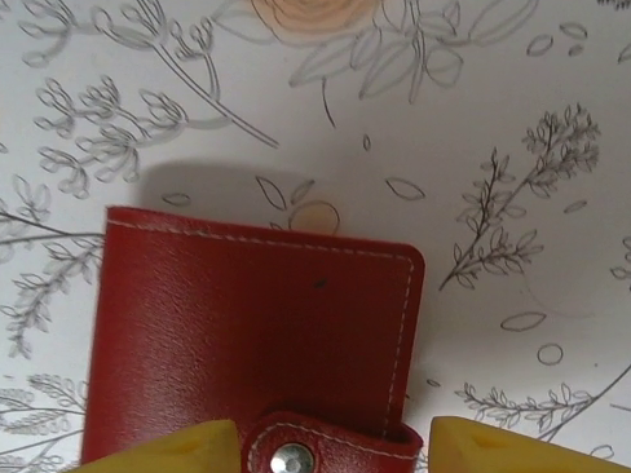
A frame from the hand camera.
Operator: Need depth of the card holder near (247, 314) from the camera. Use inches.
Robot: 4.5
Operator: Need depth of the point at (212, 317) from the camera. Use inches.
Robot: 4.5
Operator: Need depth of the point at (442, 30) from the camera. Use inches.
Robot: 4.8
